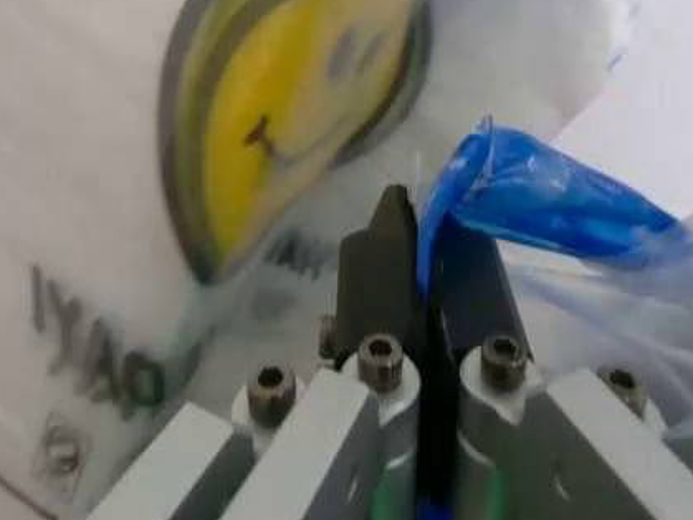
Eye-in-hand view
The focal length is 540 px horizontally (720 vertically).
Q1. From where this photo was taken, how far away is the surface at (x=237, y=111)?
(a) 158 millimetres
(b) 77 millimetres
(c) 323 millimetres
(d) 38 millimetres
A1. (a)

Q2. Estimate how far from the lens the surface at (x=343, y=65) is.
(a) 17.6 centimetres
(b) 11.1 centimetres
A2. (a)

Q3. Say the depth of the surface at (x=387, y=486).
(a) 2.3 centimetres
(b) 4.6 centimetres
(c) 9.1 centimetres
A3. (c)

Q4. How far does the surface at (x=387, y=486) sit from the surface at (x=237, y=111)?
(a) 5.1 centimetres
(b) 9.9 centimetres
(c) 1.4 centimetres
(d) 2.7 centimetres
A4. (b)

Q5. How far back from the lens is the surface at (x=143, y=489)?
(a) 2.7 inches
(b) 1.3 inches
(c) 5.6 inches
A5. (a)

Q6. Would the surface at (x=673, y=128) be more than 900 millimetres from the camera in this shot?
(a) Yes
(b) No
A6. (b)

